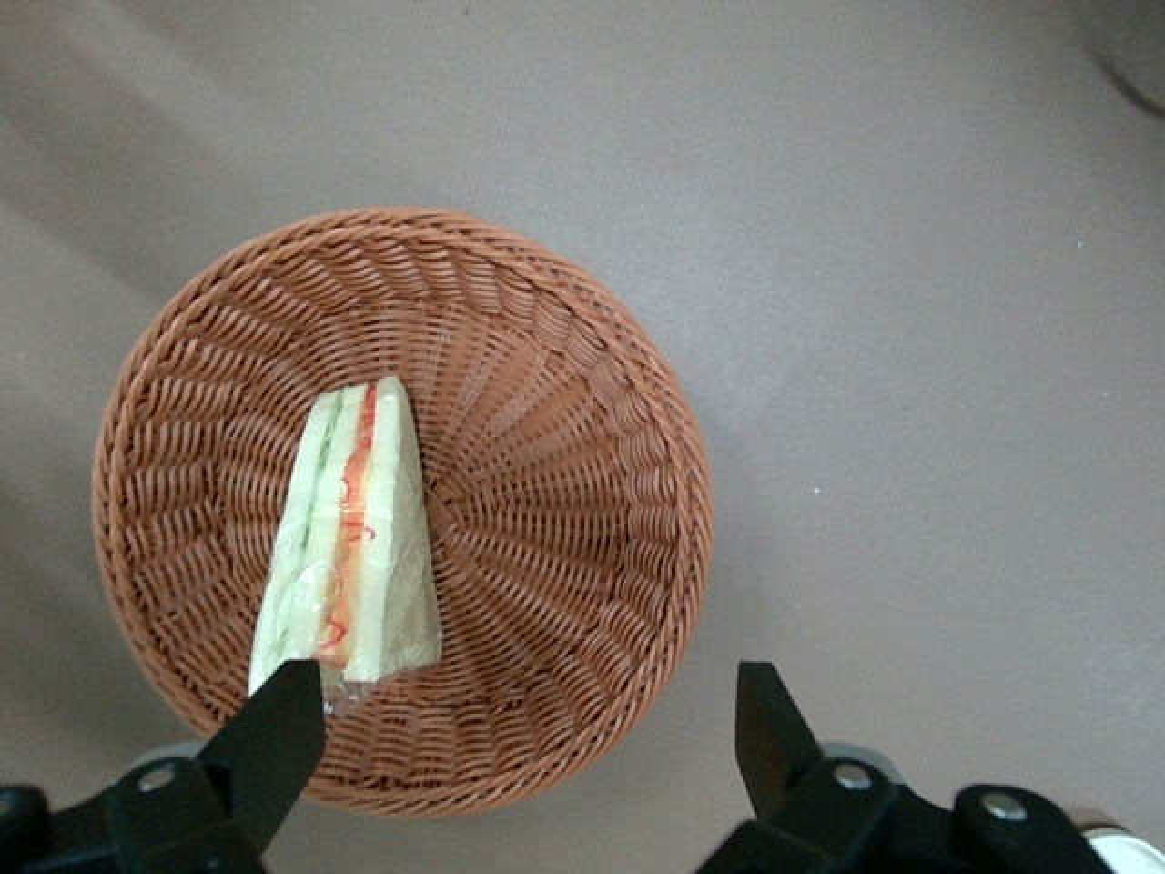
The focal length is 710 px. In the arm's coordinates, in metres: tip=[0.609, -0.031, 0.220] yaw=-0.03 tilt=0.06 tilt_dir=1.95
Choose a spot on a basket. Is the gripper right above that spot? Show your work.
Basket: at (601, 545)
Going straight down, the gripper lands at: (570, 503)
Offset right in the image ~ 0.017 m
Offset up in the image ~ -0.023 m
Image right, in the arm's axes = (cos(yaw), sin(yaw)) = (cos(-0.03), sin(-0.03)) = (1.000, -0.030)
Image up, in the arm's axes = (-sin(yaw), cos(yaw)) = (0.030, 1.000)
Move = offset right * image right + offset up * image up = 0.017 * (1.000, -0.030) + (-0.023) * (0.030, 1.000) = (0.016, -0.024) m
Target = tip + move = (0.609, -0.031) + (0.016, -0.024) = (0.625, -0.055) m
Length of the move = sqrt(0.016**2 + (-0.024)**2) = 0.029 m
Lined up (within 0.02 m)? 0.029 >= 0.02, so no
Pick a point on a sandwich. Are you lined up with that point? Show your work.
Sandwich: at (348, 545)
Going straight down, the gripper lands at: (570, 503)
Offset right in the image ~ -0.087 m
Offset up in the image ~ -0.002 m
Image right, in the arm's axes = (cos(yaw), sin(yaw)) = (cos(-0.03), sin(-0.03)) = (1.000, -0.030)
Image up, in the arm's axes = (-sin(yaw), cos(yaw)) = (0.030, 1.000)
Move = offset right * image right + offset up * image up = -0.087 * (1.000, -0.030) + (-0.002) * (0.030, 1.000) = (-0.087, 0.001) m
Target = tip + move = (0.609, -0.031) + (-0.087, 0.001) = (0.522, -0.030) m
Length of the move = sqrt((-0.087)**2 + 0.001**2) = 0.087 m
Lined up (within 0.02 m)? 0.087 >= 0.02, so no
